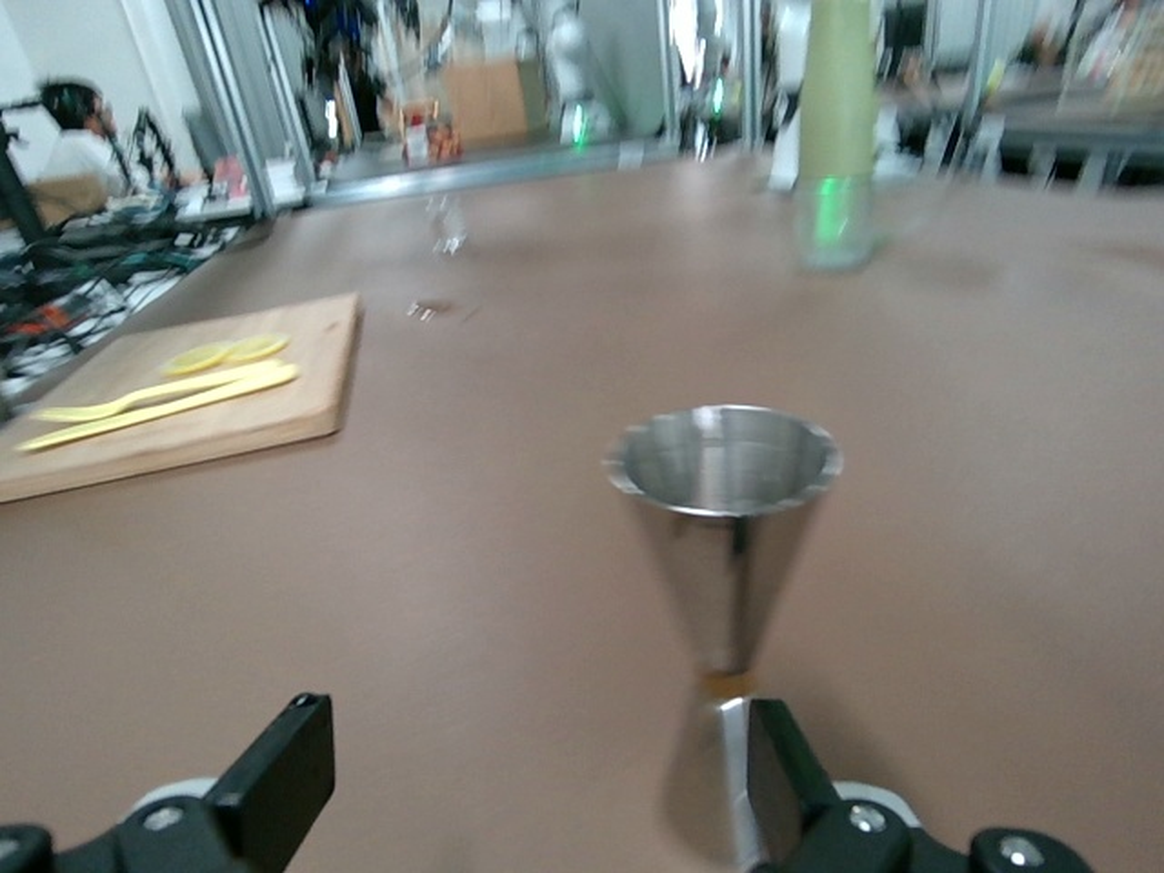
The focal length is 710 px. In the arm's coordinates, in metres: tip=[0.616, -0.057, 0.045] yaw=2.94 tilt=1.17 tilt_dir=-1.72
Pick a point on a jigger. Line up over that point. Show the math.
Jigger: pixel (724, 482)
Going straight down, the gripper lands at: (578, 852)
Error right in the image ≈ 0.050 m
Error up in the image ≈ 0.038 m
Image right, in the arm's axes = (cos(yaw), sin(yaw)) = (cos(2.94), sin(2.94)) = (-0.980, 0.200)
Image up, in the arm's axes = (-sin(yaw), cos(yaw)) = (-0.200, -0.980)
Move = error right × image right + error up × image up = 0.050 × (-0.980, 0.200) + 0.038 × (-0.200, -0.980) = (-0.057, -0.027) m
Target = tip + move = (0.616, -0.057) + (-0.057, -0.027) = (0.559, -0.084) m
Distance to move = √((-0.057)² + (-0.027)²) = 0.063 m
Lined up already (within 0.02 m)? 0.063 ≥ 0.02, so no
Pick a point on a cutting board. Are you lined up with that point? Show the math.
Cutting board: pixel (301, 410)
Going straight down, the gripper lands at: (578, 852)
Error right in the image ≈ -0.185 m
Error up in the image ≈ 0.307 m
Image right, in the arm's axes = (cos(yaw), sin(yaw)) = (cos(2.94), sin(2.94)) = (-0.980, 0.200)
Image up, in the arm's axes = (-sin(yaw), cos(yaw)) = (-0.200, -0.980)
Move = error right × image right + error up × image up = -0.185 × (-0.980, 0.200) + 0.307 × (-0.200, -0.980) = (0.120, -0.338) m
Target = tip + move = (0.616, -0.057) + (0.120, -0.338) = (0.736, -0.395) m
Distance to move = √(0.120² + (-0.338)²) = 0.359 m
Lined up (within 0.02 m)? 0.359 ≥ 0.02, so no
